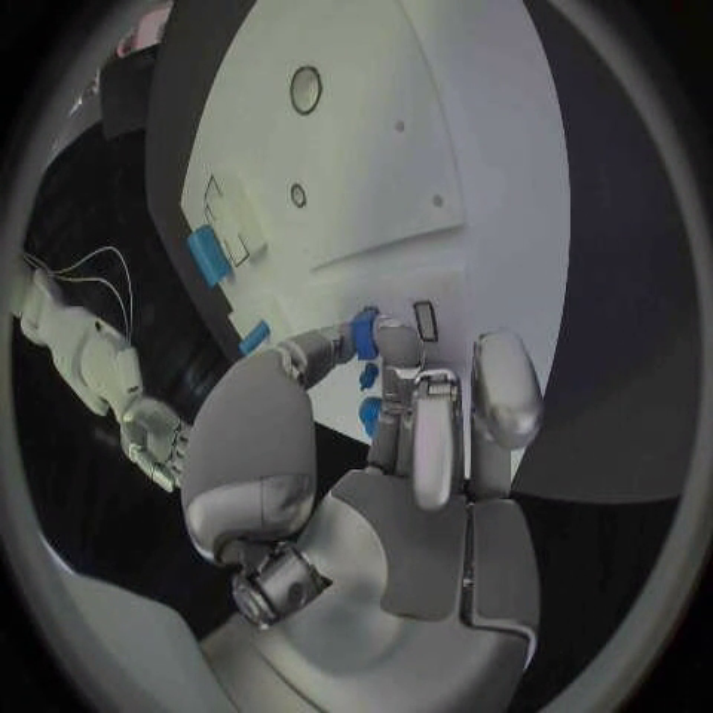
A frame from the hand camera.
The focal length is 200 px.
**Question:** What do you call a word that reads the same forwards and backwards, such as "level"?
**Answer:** It is called a palindrome.

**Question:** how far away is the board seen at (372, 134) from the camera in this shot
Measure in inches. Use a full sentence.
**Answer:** From the lens, the board seen at (372, 134) is about 2.7 inches away.

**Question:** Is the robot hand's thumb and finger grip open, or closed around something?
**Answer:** It is closed around a small blue object.

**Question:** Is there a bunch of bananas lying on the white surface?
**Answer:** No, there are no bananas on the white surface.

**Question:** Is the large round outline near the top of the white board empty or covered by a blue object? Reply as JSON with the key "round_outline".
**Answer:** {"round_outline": "empty"}

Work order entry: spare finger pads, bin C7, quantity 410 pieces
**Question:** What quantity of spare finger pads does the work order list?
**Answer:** The work order lists 410 pieces.

